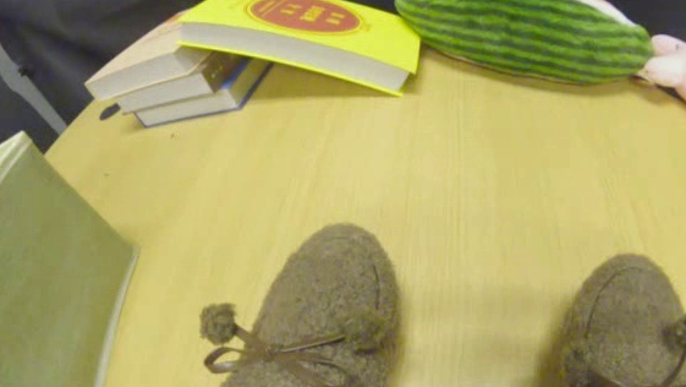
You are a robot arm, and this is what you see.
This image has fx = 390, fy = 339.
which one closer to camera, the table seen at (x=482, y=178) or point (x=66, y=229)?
point (x=66, y=229)
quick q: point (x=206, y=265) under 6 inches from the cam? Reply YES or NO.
NO
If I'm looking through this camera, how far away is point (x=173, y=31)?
approx. 48.4 centimetres
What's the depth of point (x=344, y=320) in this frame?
approx. 17.1 centimetres
